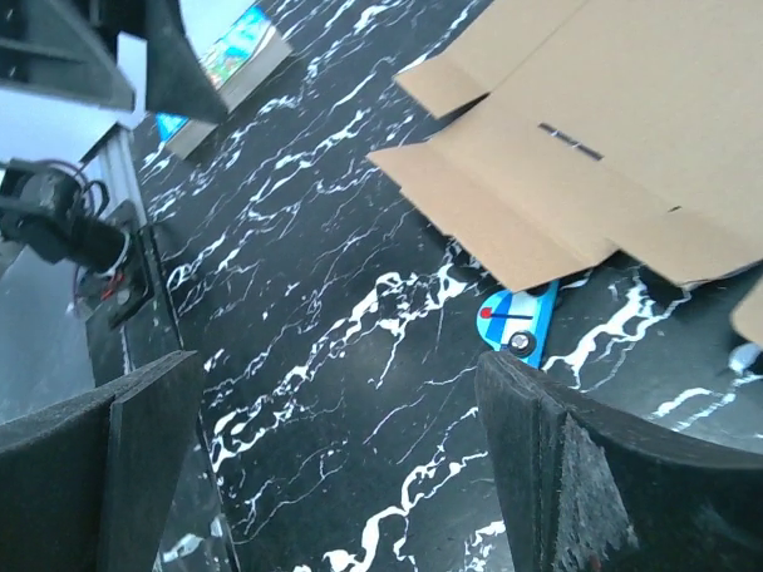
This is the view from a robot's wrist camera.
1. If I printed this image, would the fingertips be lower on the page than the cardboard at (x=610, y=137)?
yes
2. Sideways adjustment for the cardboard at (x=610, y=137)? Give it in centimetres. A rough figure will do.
right by 18 cm
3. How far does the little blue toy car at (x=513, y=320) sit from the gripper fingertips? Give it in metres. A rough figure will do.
0.18 m
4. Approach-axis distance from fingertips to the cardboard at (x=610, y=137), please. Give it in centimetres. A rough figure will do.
21 cm
